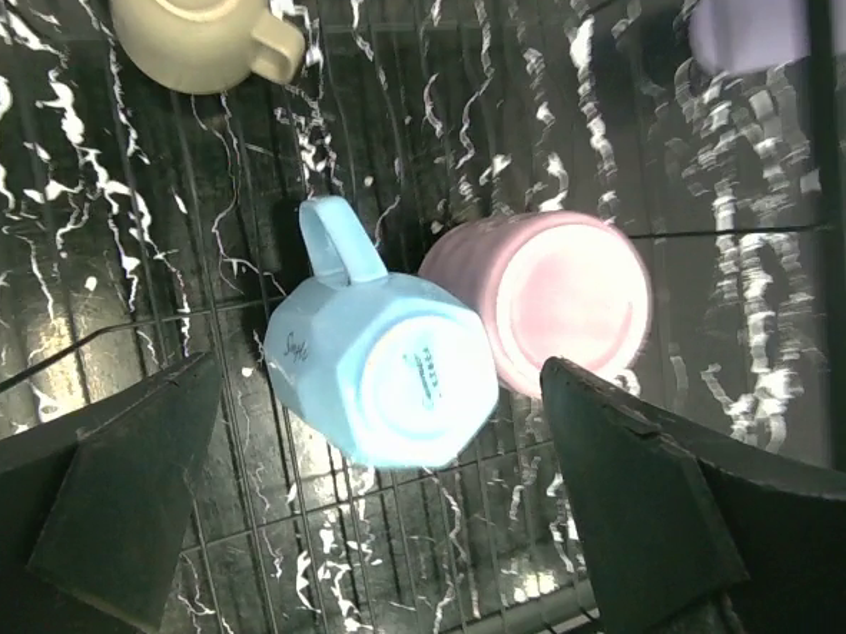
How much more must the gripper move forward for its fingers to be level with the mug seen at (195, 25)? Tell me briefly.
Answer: About 137 mm.
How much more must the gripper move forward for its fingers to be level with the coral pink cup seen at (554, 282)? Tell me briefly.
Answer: About 75 mm.
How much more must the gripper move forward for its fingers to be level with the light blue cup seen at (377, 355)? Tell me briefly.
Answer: About 23 mm.
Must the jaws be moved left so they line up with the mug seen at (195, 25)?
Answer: Yes
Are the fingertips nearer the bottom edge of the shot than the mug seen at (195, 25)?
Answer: Yes.
